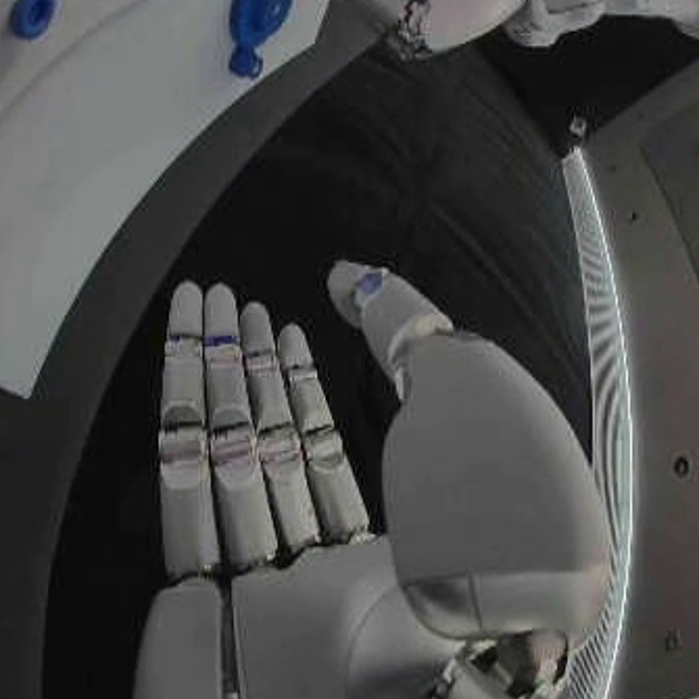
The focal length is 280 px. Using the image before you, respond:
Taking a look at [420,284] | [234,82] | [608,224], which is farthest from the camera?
[608,224]

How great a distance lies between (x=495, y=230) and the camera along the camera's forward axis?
3.911 ft

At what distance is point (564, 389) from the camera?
1.158 m

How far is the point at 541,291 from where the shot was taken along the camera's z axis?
1.270 meters

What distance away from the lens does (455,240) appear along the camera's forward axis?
3.364 feet

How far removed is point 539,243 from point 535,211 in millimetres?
248

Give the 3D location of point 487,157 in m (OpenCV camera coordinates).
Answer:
(0.783, -0.919, 1.385)

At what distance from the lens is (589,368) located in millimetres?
1384

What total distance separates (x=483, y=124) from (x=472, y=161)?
1.688 ft

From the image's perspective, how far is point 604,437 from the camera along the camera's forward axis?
114.2 centimetres

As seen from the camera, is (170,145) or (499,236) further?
(499,236)

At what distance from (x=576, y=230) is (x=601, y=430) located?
158.5cm

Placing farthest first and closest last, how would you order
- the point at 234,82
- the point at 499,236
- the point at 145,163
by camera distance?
1. the point at 499,236
2. the point at 234,82
3. the point at 145,163

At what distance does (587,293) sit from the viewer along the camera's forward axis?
5.373 feet

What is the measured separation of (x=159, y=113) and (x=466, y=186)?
133.3cm

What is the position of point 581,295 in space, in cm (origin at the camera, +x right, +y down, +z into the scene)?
(165.7, -34.9, 158.5)

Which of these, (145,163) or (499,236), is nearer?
(145,163)

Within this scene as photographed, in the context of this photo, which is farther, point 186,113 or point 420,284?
point 420,284

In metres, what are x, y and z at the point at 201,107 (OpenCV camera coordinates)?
(-0.113, -0.146, 0.168)

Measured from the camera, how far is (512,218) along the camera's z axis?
1.319 meters

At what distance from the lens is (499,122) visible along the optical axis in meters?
1.694

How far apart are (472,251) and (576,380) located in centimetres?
91.7

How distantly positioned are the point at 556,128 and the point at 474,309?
2.885 m
